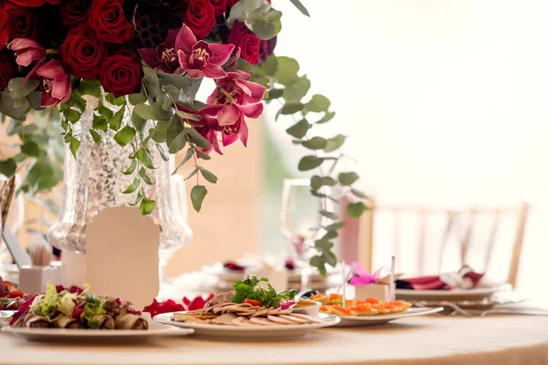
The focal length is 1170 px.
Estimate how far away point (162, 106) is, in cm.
155.6
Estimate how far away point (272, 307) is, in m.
1.52
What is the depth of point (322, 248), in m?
1.92
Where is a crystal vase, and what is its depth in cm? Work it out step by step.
Pixel: (107, 189)
Opposite edges: (65, 169), (191, 231)
Size in pixels = √((191 - 65)² + (231 - 169)²) = 140 px
Actual size ≈ 21.2 cm
Distance = focal length · actual size / size in pixels = 1170 · 21.2 / 140 = 177.2 cm
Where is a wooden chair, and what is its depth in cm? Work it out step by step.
Pixel: (451, 232)
Opposite edges: (360, 235), (522, 239)
Size in pixels = √((522 - 360)² + (239 - 235)²) = 162 px
Actual size ≈ 43.6 cm
Distance = focal length · actual size / size in pixels = 1170 · 43.6 / 162 = 314.9 cm
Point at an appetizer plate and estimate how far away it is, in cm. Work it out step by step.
Pixel: (250, 329)
Opposite edges: (153, 318), (338, 322)
Size in pixels = √((338 - 153)² + (322 - 318)²) = 185 px
Actual size ≈ 23.2 cm
Distance = focal length · actual size / size in pixels = 1170 · 23.2 / 185 = 146.7 cm
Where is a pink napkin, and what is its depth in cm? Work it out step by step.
Pixel: (439, 280)
Opposite edges: (396, 286), (482, 275)
Size in pixels = √((482 - 396)² + (286 - 275)²) = 87 px
Actual size ≈ 15.1 cm
Distance = focal length · actual size / size in pixels = 1170 · 15.1 / 87 = 203.1 cm
